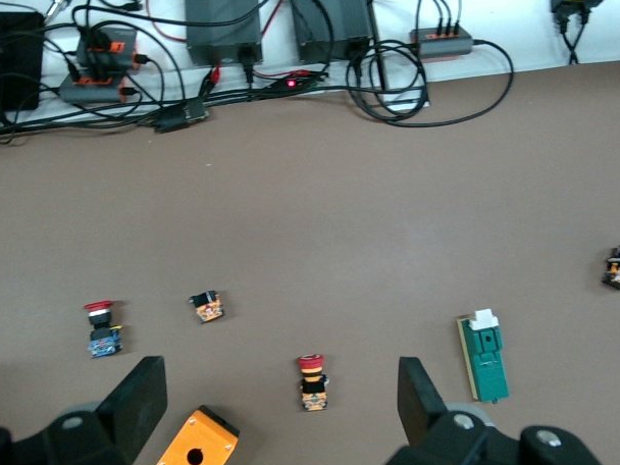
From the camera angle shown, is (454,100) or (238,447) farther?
(454,100)

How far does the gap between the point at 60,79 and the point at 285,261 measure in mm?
483

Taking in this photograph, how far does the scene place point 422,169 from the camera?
0.653 meters

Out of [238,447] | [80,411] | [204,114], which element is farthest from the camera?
[204,114]

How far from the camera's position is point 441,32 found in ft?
2.209

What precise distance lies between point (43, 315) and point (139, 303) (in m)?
0.143

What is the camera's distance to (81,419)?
4.14 inches

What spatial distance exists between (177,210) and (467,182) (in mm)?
474

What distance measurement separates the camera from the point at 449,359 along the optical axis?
60.1 cm

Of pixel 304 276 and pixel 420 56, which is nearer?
pixel 304 276

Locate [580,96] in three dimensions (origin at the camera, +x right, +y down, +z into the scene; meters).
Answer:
(0.477, -0.240, 0.686)

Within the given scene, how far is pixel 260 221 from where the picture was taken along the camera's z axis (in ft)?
2.065

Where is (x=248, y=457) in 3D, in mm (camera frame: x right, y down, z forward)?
(-89, 326, 568)

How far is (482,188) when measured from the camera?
0.651 m

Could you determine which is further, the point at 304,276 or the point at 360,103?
the point at 360,103

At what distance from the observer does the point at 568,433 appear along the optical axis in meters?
0.097

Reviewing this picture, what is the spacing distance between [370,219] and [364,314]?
0.493 feet

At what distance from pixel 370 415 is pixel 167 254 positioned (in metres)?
0.394

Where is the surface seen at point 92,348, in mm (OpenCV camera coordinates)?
(-310, 165, 561)

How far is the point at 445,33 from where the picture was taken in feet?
2.208

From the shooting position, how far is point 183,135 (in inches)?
25.55

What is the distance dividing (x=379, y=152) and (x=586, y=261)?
0.382 m

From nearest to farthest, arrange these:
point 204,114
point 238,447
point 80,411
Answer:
point 80,411, point 238,447, point 204,114
